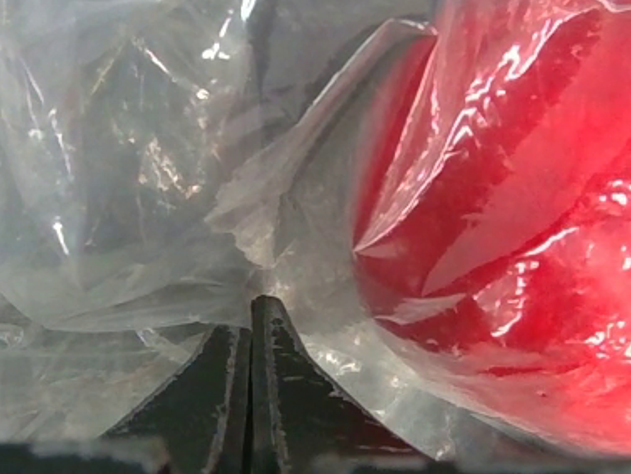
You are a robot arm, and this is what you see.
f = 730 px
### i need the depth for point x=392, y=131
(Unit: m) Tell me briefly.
Point x=392, y=131 has a depth from the camera of 0.13 metres.

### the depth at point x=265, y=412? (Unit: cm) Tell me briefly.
Seen from the camera, point x=265, y=412 lies at a depth of 9 centimetres.

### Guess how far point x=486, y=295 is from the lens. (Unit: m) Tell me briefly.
From the lens, point x=486, y=295 is about 0.12 metres away.

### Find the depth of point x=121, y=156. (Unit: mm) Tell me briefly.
From the lens, point x=121, y=156 is about 130 millimetres away.

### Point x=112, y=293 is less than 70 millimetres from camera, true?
No.

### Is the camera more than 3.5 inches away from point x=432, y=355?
Yes.

